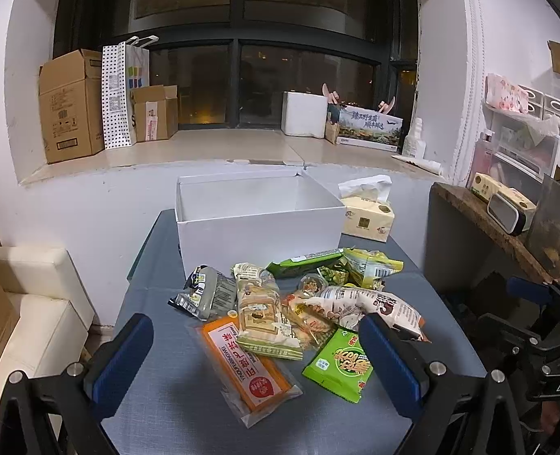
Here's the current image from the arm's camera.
So how far away from us is the surface at <464, 273> in this picture, in centimeters?
104

Estimate the distance between the camera and the surface at <426, 164>. Report lengths in centimeters.
79

How far is the surface at <452, 243> from me, looking through this camera, in centimeters?
90

